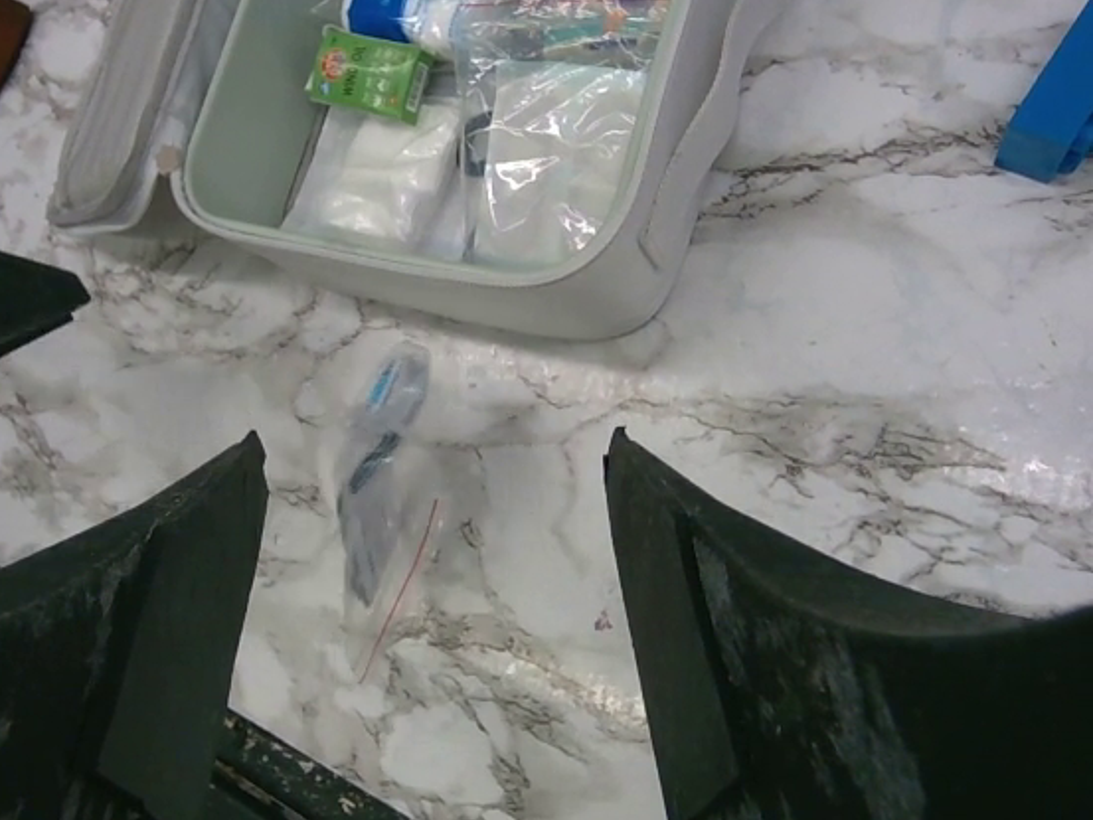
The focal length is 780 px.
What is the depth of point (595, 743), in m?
0.30
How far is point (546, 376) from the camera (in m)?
0.34
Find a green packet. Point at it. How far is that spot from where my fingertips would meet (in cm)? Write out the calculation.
Where the fingertips would meet: at (434, 458), depth ~ 14.9 cm
Green packet: at (362, 74), depth ~ 37.4 cm
Forward = object depth - fingertip depth = 37.4 - 14.9 = 22.5 cm
Right of the fingertips ~ -4.4 cm
Down from the fingertips ~ -15.6 cm
Straight-line distance = sqrt(forward**2 + right**2 + down**2) = sqrt(22.5**2 + (-4.4)**2 + (-15.6)**2) = 27.7 cm
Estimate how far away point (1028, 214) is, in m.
0.27
